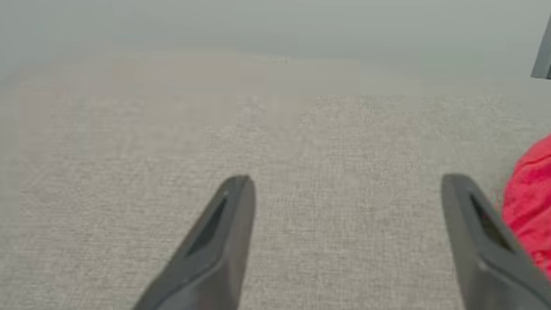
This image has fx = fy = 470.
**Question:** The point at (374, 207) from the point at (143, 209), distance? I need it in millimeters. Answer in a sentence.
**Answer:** The actual distance between the point at (374, 207) and the point at (143, 209) is close to 131 mm.

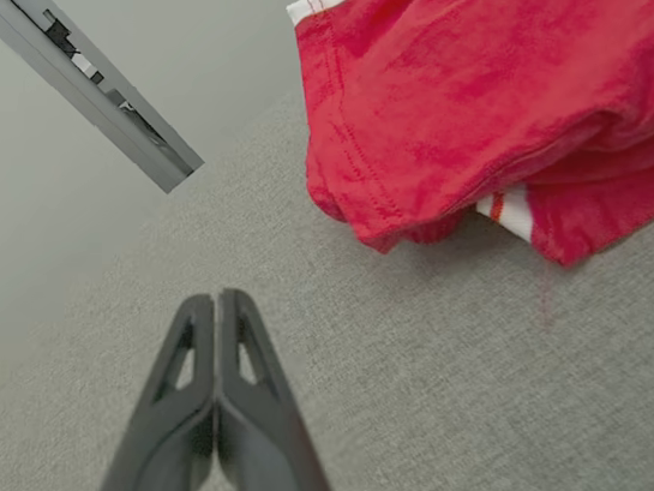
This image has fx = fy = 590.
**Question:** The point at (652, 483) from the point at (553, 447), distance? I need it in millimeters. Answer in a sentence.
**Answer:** The actual distance between the point at (652, 483) and the point at (553, 447) is close to 24 mm.

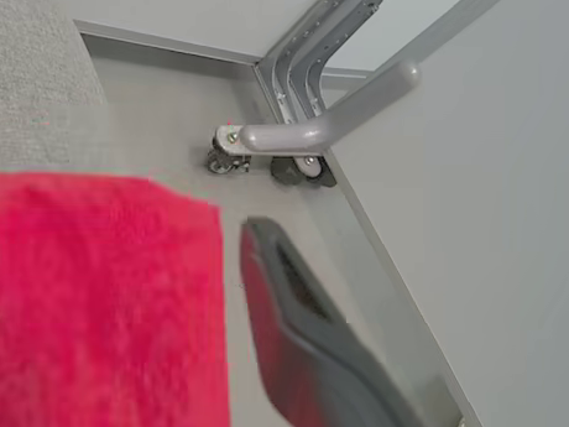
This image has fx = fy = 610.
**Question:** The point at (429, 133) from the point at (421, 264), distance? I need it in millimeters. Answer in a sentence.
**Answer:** The actual distance between the point at (429, 133) and the point at (421, 264) is close to 151 mm.

